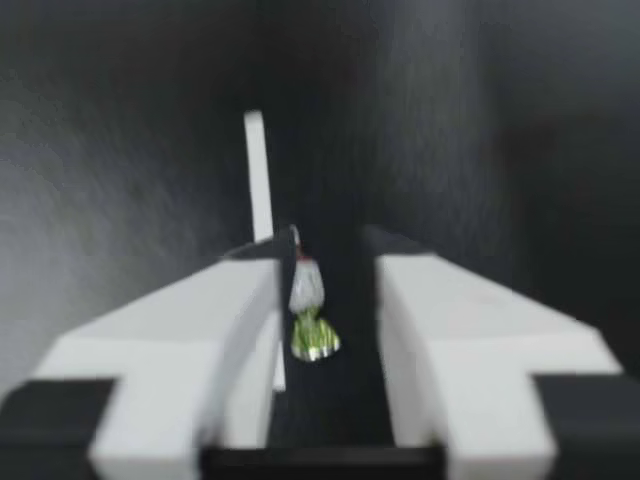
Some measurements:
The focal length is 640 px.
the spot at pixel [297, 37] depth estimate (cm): 36.0
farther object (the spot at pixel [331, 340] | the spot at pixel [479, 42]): spot at pixel [479, 42]
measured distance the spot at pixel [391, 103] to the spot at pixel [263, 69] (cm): 7.4
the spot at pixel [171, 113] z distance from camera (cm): 34.4
